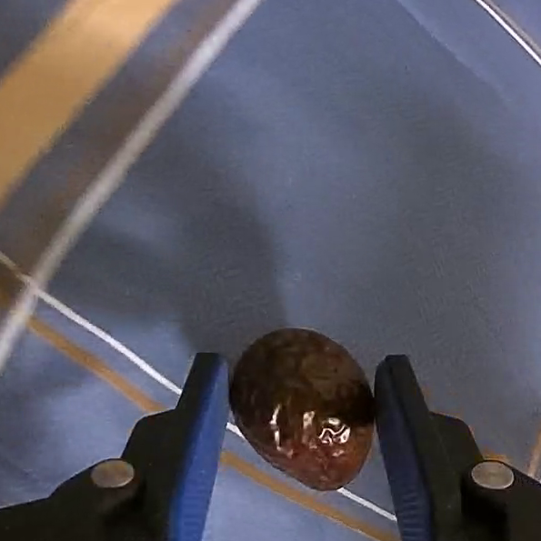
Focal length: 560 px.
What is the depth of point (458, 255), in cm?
19.9
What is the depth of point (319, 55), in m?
0.195
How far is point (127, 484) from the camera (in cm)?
7.2
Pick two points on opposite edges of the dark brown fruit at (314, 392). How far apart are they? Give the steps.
Real size ~ 3.1 cm
Endpoints: (266, 462), (345, 349)
Size in the image = sqrt((345 - 266)**2 + (462 - 349)**2) = 138 px
